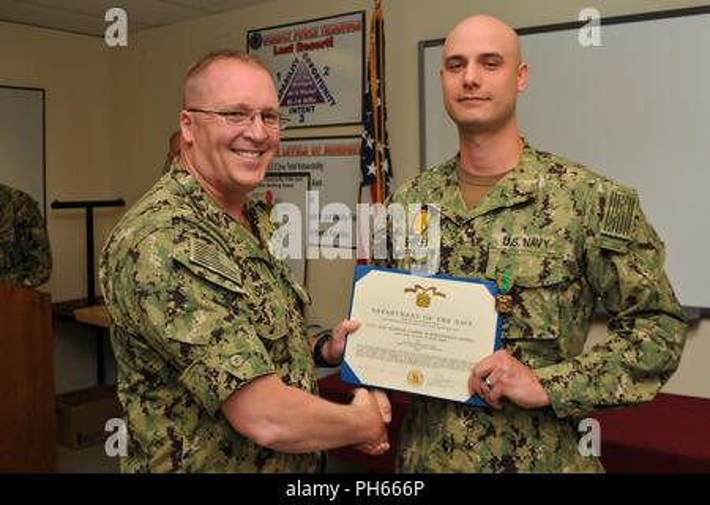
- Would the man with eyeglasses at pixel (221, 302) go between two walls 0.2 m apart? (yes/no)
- no
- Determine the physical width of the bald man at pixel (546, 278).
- about 0.51 m
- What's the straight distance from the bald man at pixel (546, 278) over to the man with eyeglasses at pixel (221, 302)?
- about 0.61 m
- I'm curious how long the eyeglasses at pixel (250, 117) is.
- about 0.19 m
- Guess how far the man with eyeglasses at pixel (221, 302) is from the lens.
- about 1.63 m
